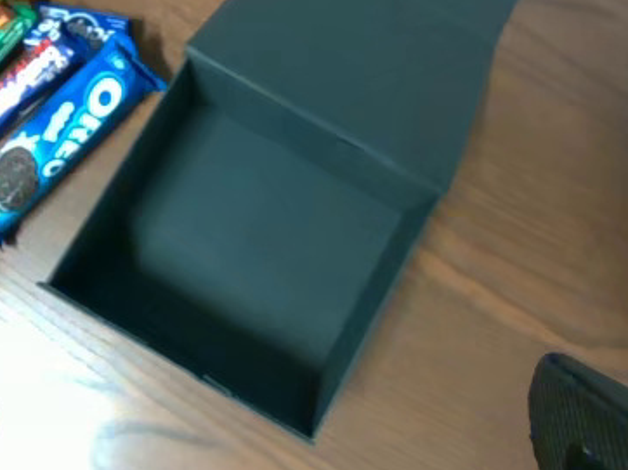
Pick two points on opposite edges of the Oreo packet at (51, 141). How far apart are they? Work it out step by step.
Real size ≈ 4.7 cm
Edge pixels: (30, 119), (76, 166)
Size in the image = √((76 - 30)² + (166 - 119)²) = 66 px
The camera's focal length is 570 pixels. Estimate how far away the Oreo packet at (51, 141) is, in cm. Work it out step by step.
Distance = focal length · real size / size in the image = 570 · 4.7 / 66 = 40.6 cm
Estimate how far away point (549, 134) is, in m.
0.461
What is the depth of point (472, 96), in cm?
43.0
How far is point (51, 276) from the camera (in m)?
0.348
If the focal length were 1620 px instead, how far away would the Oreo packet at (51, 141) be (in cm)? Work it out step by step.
Distance = focal length · real size / size in the image = 1620 · 4.7 / 66 = 115.4 cm
